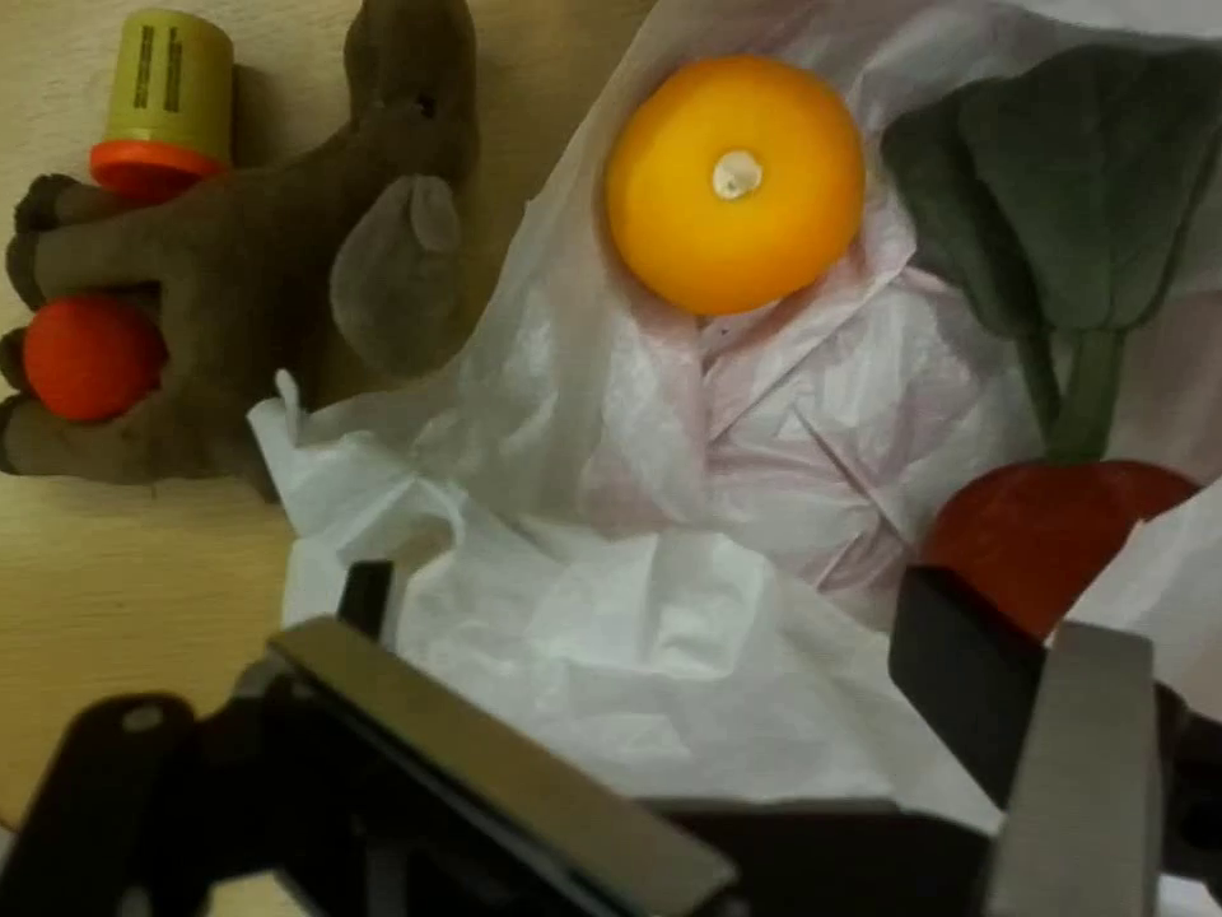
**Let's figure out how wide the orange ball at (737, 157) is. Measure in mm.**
The estimated width of the orange ball at (737, 157) is 73 mm.

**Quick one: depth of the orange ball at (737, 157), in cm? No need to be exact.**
From the viewpoint of this photo, the orange ball at (737, 157) is 26 cm away.

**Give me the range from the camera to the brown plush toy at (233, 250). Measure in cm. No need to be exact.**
From the viewpoint of this photo, the brown plush toy at (233, 250) is 29 cm away.

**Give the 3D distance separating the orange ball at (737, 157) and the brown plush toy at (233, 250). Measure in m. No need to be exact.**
The distance of the orange ball at (737, 157) from the brown plush toy at (233, 250) is about 0.15 m.

